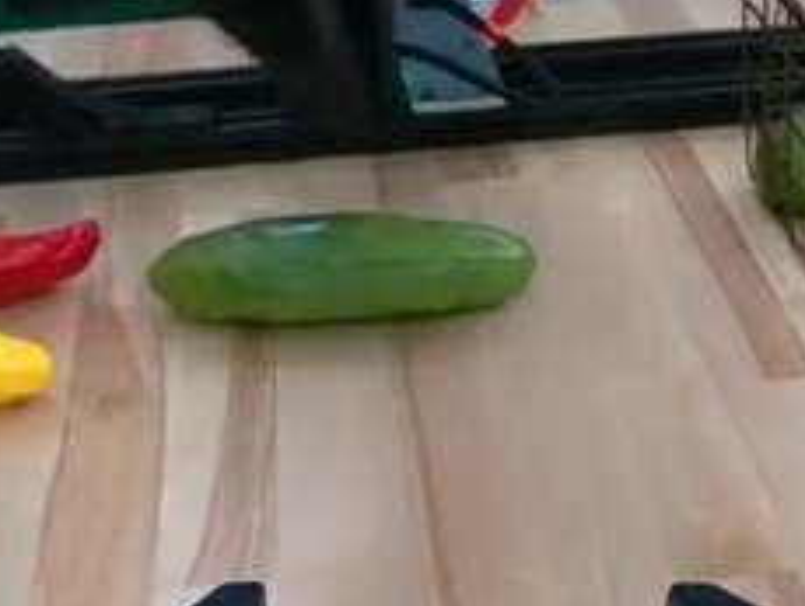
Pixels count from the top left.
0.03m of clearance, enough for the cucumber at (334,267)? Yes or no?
no

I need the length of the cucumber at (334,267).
0.162m

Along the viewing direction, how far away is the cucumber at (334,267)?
0.472m

